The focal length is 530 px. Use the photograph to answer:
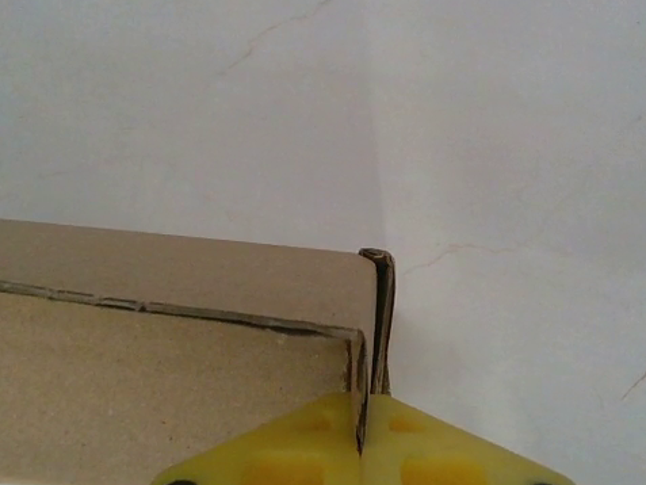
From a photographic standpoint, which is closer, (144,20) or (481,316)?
(481,316)

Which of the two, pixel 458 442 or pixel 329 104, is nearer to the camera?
pixel 458 442

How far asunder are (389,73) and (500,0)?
0.247 feet

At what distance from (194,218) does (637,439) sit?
0.790ft

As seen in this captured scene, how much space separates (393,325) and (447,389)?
3.9 centimetres

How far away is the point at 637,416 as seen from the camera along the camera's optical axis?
0.230 metres

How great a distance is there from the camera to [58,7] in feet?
1.133

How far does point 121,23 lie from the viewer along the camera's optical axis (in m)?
0.333

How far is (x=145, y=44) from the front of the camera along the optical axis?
1.070ft

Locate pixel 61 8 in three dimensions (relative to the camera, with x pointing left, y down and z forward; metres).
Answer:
(0.166, -0.149, 0.345)

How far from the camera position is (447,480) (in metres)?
0.071

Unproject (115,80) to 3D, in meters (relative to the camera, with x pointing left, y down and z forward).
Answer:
(0.124, -0.097, 0.324)

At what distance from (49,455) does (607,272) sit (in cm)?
23.6

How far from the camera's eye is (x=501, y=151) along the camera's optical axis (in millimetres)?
270

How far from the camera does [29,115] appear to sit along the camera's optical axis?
1.082 feet

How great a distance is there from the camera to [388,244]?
0.884ft

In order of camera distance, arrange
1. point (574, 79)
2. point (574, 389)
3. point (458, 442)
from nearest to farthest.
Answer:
1. point (458, 442)
2. point (574, 389)
3. point (574, 79)

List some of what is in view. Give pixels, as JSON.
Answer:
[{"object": "box", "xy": [127, 356]}]
